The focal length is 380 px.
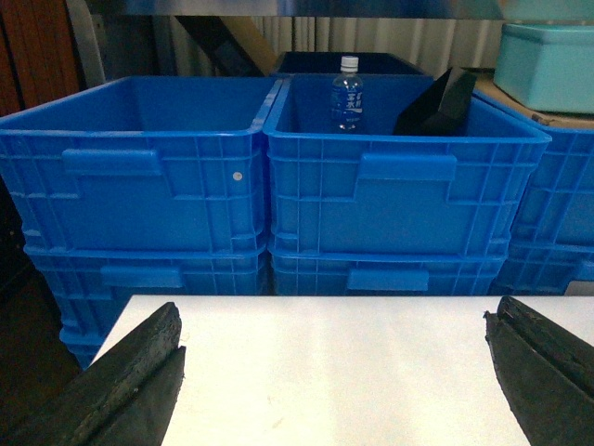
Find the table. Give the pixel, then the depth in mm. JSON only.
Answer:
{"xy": [334, 371], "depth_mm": 390}

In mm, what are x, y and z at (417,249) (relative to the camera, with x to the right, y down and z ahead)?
(143, 23, 477)

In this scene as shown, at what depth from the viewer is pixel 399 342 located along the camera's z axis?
1.391 ft

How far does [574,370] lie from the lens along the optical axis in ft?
0.24

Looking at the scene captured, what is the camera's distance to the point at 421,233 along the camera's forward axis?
463 millimetres

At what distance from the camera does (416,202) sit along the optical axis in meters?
0.44

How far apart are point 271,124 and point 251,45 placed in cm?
104.3

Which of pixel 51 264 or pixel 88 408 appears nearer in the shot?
pixel 88 408

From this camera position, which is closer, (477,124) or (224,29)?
(477,124)

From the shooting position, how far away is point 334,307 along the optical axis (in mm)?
473

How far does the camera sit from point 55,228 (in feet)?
1.51

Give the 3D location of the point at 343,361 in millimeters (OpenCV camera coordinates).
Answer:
(42, 139, 400)

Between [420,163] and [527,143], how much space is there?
0.12 metres

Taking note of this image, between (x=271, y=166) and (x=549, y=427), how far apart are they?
1.243 feet

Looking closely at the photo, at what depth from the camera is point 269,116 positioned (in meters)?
0.46

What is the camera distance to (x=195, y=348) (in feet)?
1.35

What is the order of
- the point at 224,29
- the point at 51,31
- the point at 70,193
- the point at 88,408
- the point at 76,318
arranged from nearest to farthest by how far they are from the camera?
the point at 88,408
the point at 70,193
the point at 76,318
the point at 51,31
the point at 224,29

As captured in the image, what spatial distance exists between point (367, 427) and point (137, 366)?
1.026ft
